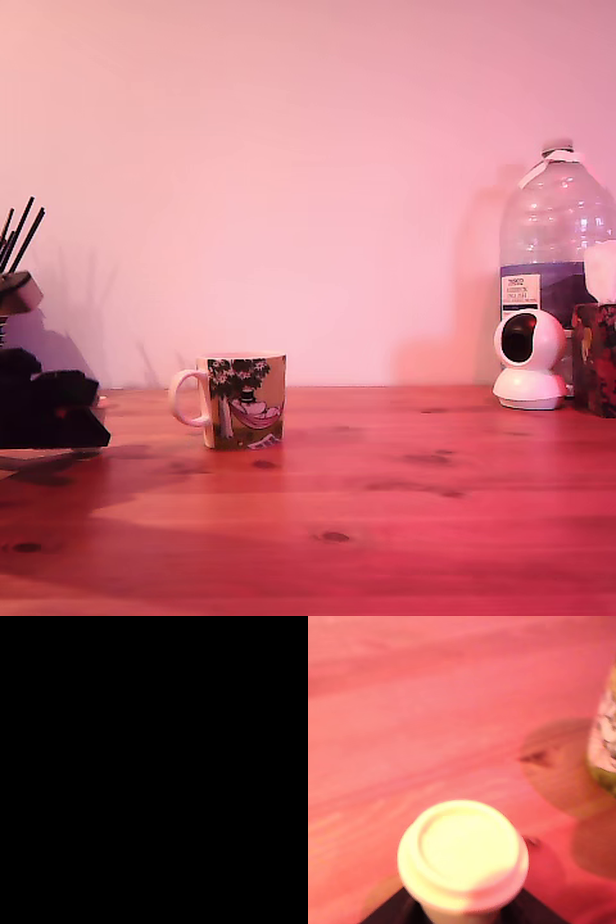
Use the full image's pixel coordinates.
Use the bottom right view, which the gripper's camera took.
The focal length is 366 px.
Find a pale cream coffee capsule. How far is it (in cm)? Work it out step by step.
Position in the image: (463, 860)
Opposite edges: (415, 899), (521, 837)
Size in pixels = √((521 − 415)² + (899 − 837)²) = 123 px
Physical size ≈ 3.3 cm
Depth = focal length × physical size ÷ size in pixels = 366 × 3.3 ÷ 123 = 9.8 cm
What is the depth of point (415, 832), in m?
0.10
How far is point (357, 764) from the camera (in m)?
0.18
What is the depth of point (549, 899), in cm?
14.1
